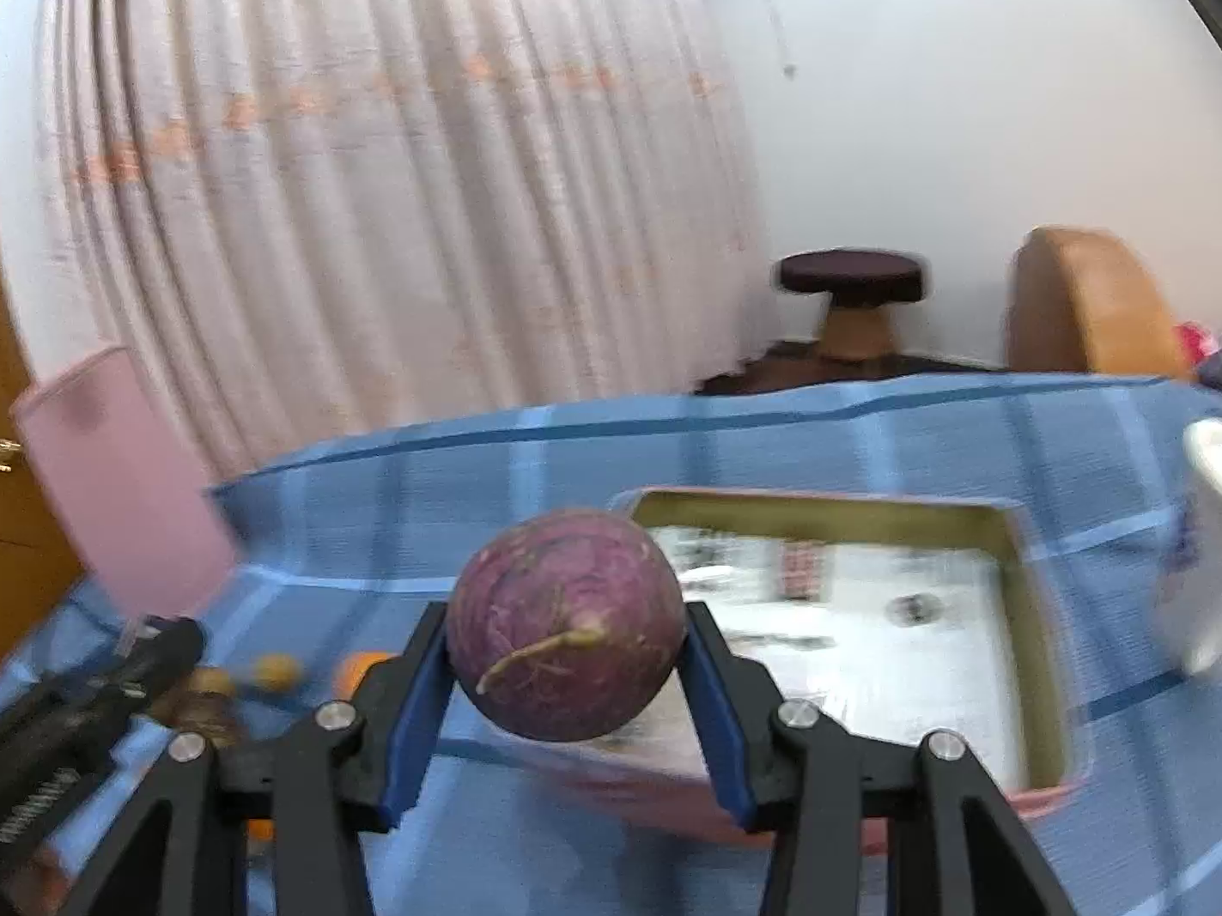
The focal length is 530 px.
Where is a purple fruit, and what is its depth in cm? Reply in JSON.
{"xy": [567, 613], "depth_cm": 9.1}
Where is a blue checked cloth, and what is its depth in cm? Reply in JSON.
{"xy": [514, 895], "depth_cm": 14.4}
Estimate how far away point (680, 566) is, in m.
0.266
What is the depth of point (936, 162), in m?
1.467
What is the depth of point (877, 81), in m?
1.412
